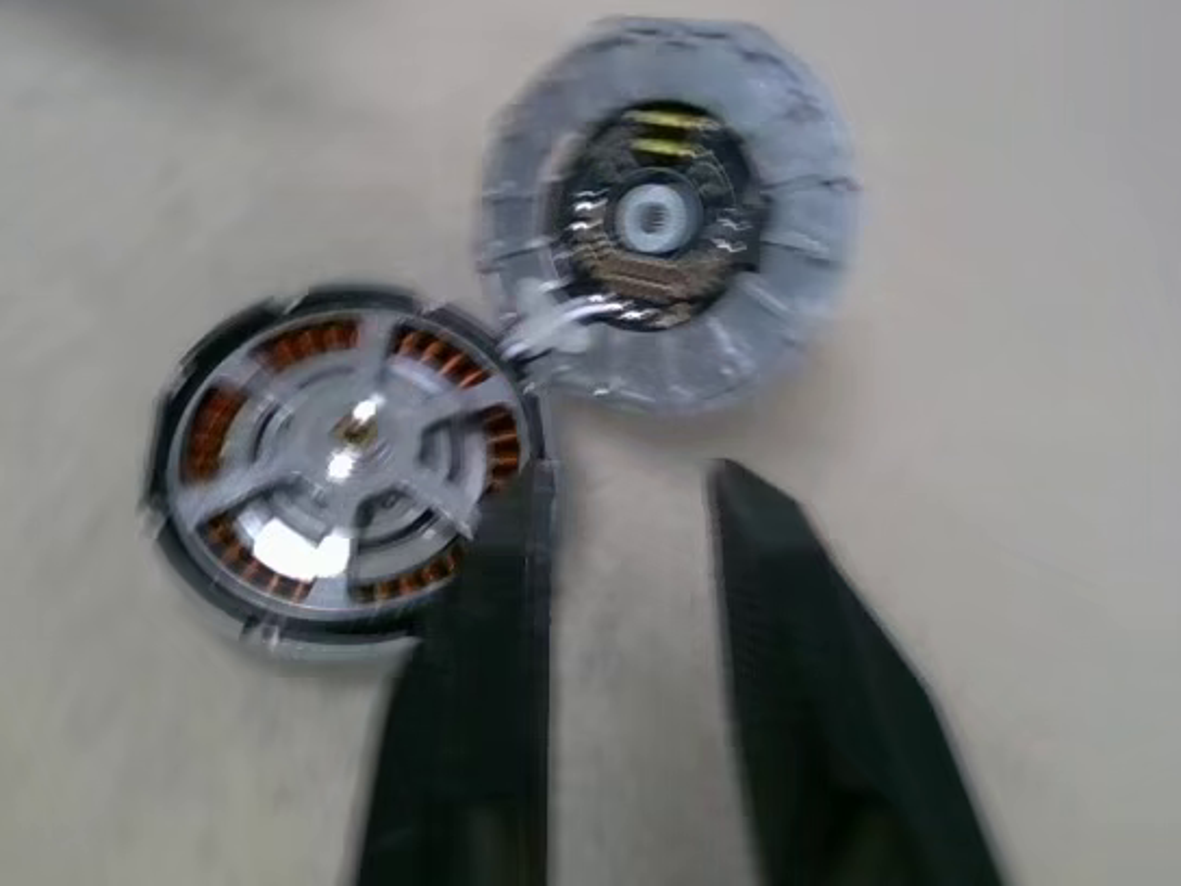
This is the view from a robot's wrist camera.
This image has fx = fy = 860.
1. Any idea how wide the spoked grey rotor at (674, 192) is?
A grasp on the spoked grey rotor at (674, 192) requires a jaw opening of about 0.071 meters.
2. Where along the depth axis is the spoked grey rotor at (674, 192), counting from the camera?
The estimated depth of the spoked grey rotor at (674, 192) from the camera is 0.163 meters.
